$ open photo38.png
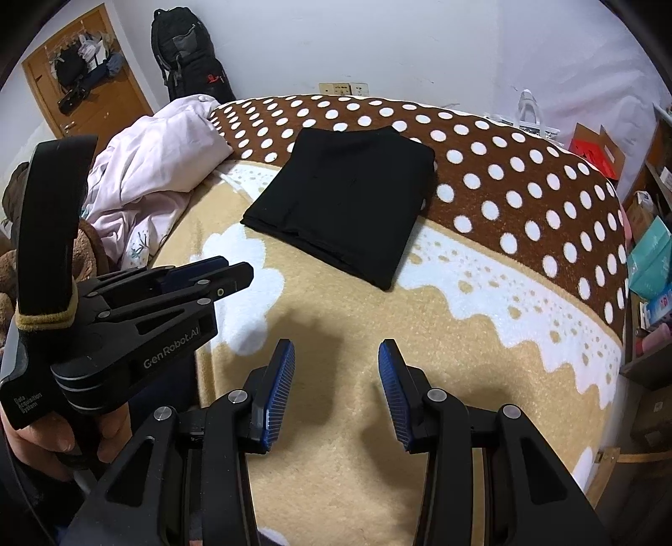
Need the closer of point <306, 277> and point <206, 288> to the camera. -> Point <206, 288>.
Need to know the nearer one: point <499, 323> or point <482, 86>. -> Point <499, 323>.
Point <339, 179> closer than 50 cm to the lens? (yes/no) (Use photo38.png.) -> Yes.
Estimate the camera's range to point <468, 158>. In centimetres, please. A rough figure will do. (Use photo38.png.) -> Approx. 30 cm.
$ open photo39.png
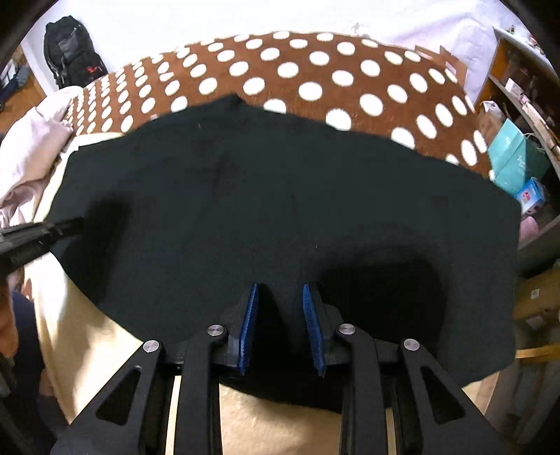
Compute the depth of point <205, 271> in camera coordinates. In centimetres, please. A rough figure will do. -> Approx. 13 cm.
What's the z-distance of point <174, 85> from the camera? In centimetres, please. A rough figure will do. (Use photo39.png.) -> Approx. 22 cm.
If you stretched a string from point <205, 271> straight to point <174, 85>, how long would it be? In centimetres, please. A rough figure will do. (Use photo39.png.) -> Approx. 27 cm.
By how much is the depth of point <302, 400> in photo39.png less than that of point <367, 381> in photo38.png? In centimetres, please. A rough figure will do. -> 12 cm.
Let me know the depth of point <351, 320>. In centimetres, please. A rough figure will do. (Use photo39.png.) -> Approx. 12 cm.
